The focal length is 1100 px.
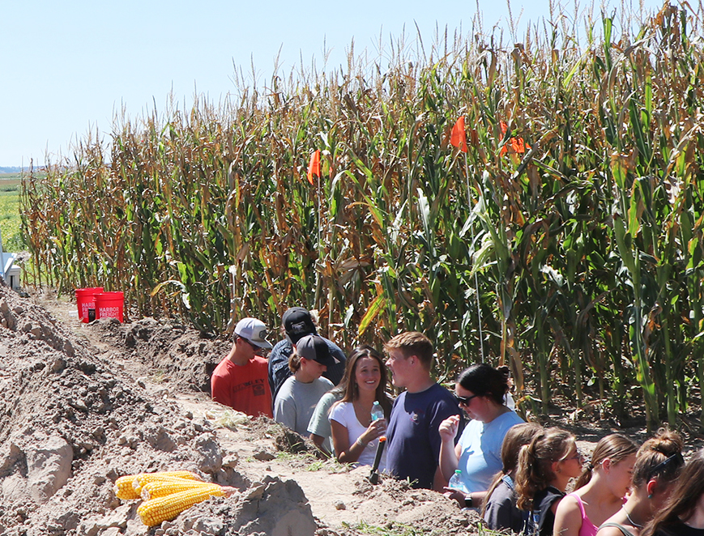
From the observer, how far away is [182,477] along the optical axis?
3.34m

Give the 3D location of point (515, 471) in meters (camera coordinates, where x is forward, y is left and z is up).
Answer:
(4.75, -0.68, -0.86)

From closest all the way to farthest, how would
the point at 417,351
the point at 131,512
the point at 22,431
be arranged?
the point at 131,512, the point at 22,431, the point at 417,351

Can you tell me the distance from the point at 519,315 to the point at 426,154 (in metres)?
1.25

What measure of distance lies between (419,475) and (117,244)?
8.32m

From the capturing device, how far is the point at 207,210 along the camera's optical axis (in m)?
10.7

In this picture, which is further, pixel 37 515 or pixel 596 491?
pixel 596 491

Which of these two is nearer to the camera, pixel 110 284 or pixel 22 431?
pixel 22 431

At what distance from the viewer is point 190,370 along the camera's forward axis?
9818mm

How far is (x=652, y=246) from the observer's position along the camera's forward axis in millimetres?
6284

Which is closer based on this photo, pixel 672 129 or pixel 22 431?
pixel 22 431

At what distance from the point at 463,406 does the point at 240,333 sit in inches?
98.5

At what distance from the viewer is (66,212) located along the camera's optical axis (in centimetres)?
1546

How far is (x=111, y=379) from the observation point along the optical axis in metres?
4.77

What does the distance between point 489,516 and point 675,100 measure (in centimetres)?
295

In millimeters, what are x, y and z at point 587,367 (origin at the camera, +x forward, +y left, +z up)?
(7176, -1483, -629)

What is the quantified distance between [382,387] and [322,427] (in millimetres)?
443

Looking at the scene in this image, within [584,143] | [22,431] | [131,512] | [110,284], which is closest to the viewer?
[131,512]

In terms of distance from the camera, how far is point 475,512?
5065 millimetres

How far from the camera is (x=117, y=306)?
1200 cm

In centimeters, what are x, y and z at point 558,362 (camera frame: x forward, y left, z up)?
(720, -131, -60)

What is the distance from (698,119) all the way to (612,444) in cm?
261

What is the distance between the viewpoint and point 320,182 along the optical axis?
8.60m
